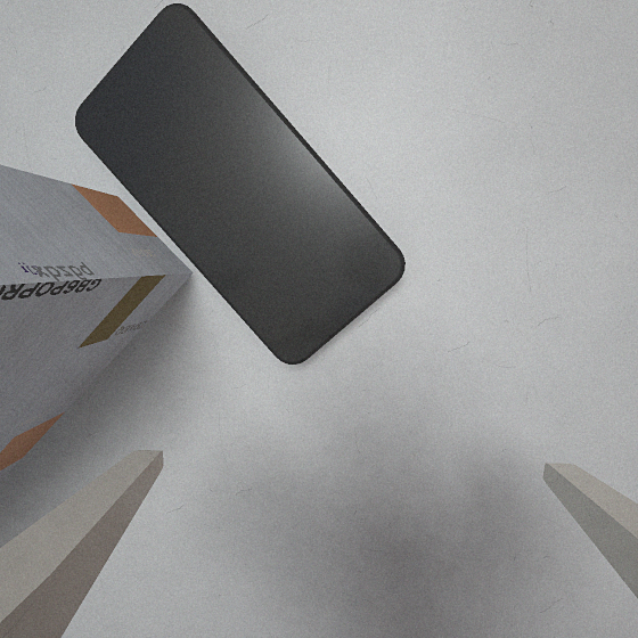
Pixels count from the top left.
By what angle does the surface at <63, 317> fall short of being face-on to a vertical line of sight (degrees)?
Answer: 90
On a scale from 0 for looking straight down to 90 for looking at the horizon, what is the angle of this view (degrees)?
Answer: 10
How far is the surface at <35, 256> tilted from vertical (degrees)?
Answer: 0
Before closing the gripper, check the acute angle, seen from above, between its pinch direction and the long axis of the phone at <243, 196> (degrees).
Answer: 47
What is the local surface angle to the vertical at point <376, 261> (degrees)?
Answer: 90
